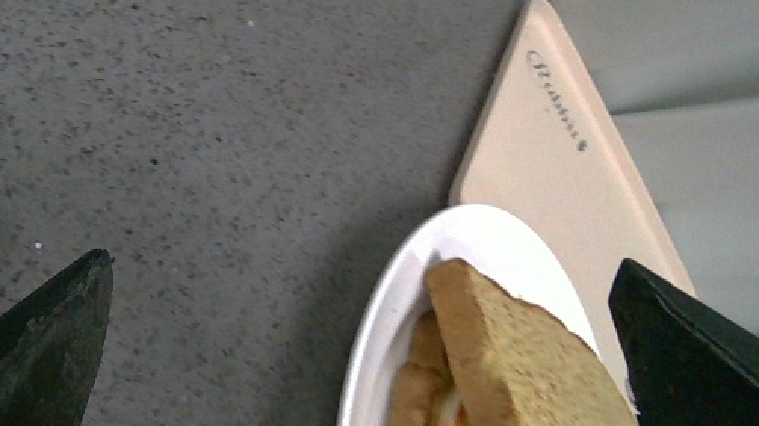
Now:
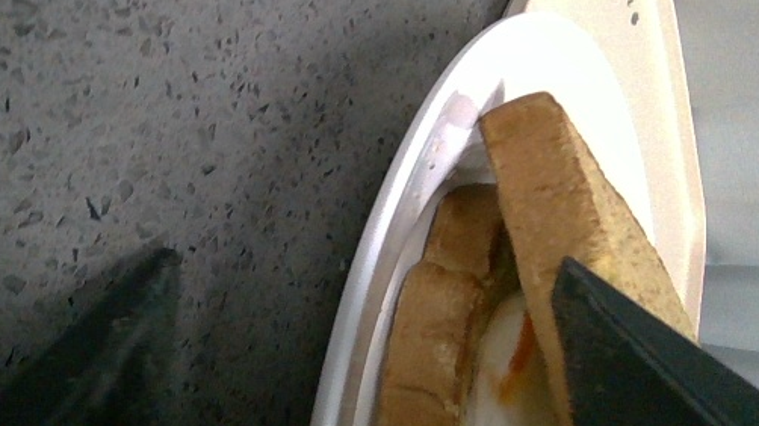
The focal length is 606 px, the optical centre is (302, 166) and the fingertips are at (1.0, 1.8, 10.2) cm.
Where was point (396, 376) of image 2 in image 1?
out of view
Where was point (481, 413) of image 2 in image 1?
out of view
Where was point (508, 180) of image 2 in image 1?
[441, 311]
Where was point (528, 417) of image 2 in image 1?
out of view
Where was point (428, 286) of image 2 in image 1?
[408, 377]
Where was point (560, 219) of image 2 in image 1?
[466, 332]
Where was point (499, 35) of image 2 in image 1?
[435, 222]
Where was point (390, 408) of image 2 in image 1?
out of view
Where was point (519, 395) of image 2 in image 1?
out of view
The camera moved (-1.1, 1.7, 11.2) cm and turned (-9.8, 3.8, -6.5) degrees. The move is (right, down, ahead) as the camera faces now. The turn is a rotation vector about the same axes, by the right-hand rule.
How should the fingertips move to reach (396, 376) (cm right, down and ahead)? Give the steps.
In image 1: out of view, so can't triangulate
Estimated depth ≈ 13.3 cm
Right of the camera = (x − centre x) × depth / focal length = (396 − 302) × 13.3 / 606 = 2.1 cm
Down from the camera = (y − centre y) × depth / focal length = (376 − 166) × 13.3 / 606 = 4.6 cm
Offset = (right, down, depth) − fingertips = (2.1, 4.6, 13.3) − (1.0, 1.8, 10.2) = (1.1, 2.8, 3.1) cm
Between the fingers? no
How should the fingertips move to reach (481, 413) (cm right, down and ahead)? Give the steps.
In image 1: out of view, so can't triangulate
Estimated depth ≈ 12.5 cm
Right of the camera = (x − centre x) × depth / focal length = (481 − 302) × 12.5 / 606 = 3.7 cm
Down from the camera = (y − centre y) × depth / focal length = (413 − 166) × 12.5 / 606 = 5.1 cm
Offset = (right, down, depth) − fingertips = (3.7, 5.1, 12.5) − (1.0, 1.8, 10.2) = (2.7, 3.3, 2.3) cm
Between the fingers? no
